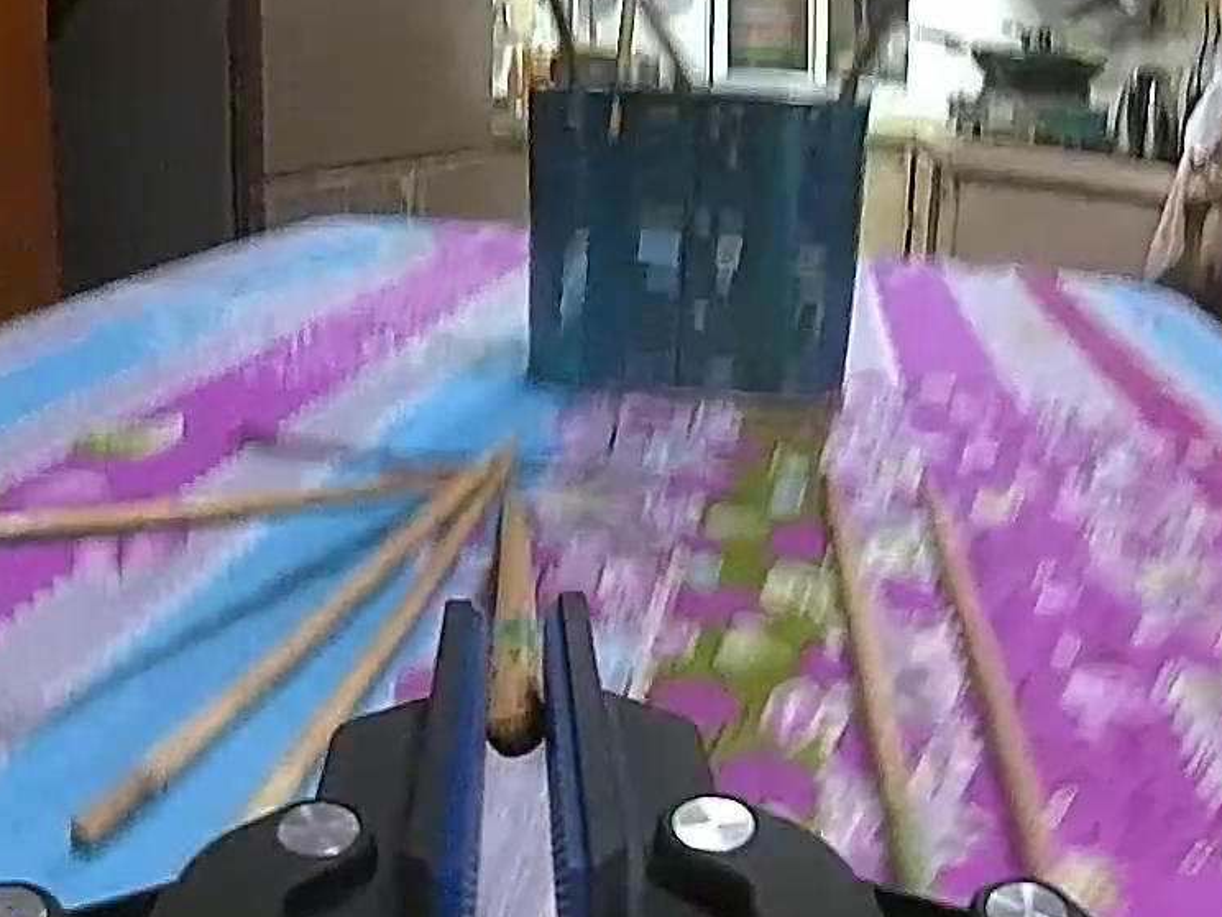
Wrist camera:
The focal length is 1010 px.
For a two-finger grasp, how wide is the blue holder at pixel 689,221?
A: 92 millimetres B: 144 millimetres C: 37 millimetres D: 58 millimetres
B
Which has the larger depth value, the stick at pixel 214,717 or the blue holder at pixel 689,221?
A: the blue holder B: the stick
A
